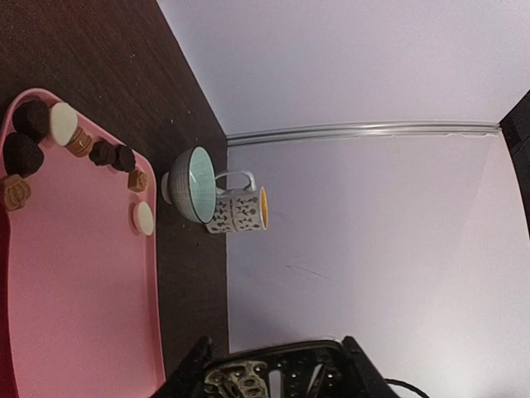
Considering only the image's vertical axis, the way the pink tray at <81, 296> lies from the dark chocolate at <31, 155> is down.
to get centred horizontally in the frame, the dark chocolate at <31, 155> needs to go right.
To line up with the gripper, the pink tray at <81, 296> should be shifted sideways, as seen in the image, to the right.
